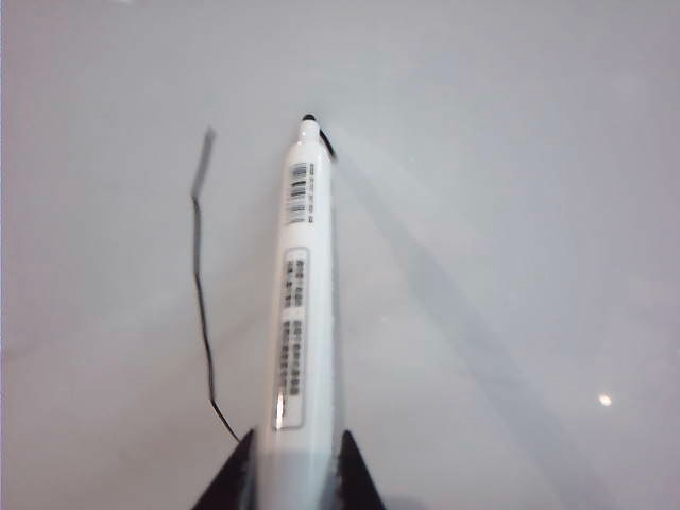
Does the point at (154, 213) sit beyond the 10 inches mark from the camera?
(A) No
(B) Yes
A
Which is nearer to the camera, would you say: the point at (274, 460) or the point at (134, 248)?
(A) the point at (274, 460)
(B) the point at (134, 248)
A
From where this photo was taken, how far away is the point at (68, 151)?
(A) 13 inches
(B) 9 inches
B
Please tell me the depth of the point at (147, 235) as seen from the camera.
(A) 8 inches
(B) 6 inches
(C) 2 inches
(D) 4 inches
A
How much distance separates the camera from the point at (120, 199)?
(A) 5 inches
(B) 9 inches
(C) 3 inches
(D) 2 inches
B
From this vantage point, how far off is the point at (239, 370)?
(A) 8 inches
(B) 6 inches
A
